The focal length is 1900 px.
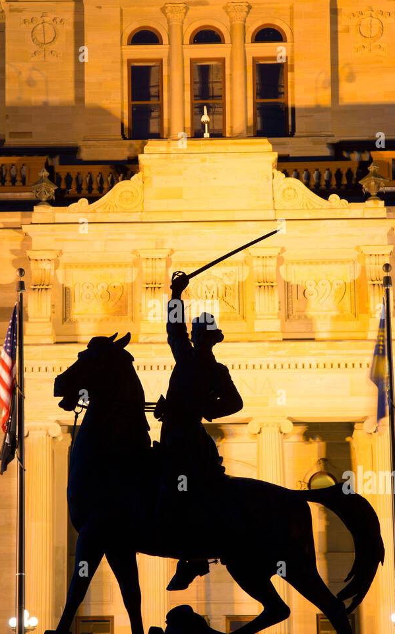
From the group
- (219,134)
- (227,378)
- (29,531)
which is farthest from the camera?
(219,134)

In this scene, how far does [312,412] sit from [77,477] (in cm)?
2377

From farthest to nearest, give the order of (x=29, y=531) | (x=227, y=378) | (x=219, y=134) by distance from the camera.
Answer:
(x=219, y=134) → (x=29, y=531) → (x=227, y=378)

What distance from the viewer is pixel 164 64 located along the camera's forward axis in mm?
52876

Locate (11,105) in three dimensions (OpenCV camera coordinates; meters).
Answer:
(-5.16, -5.87, 52.86)

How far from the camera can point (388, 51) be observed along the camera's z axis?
5349 centimetres

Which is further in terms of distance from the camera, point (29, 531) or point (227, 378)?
point (29, 531)

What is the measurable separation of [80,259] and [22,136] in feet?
29.3

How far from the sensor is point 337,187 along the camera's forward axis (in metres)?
47.9

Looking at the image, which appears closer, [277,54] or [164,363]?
[164,363]

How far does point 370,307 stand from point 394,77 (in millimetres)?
11103

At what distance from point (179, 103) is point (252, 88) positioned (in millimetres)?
2141

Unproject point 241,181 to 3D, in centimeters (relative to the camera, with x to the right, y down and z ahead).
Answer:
(105, -322, 4546)

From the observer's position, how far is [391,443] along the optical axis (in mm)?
37311

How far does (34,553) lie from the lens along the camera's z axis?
137 ft

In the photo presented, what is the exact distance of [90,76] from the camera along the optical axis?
2074 inches

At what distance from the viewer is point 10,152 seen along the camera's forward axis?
52.2 meters

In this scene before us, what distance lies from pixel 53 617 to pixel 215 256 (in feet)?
30.2

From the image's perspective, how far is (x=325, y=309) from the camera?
44812mm

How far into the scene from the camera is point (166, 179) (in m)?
45.6

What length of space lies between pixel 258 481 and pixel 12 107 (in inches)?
1329

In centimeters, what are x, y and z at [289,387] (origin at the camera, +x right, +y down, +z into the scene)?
(209, 161, 4344)

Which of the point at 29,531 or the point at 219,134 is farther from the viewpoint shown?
the point at 219,134
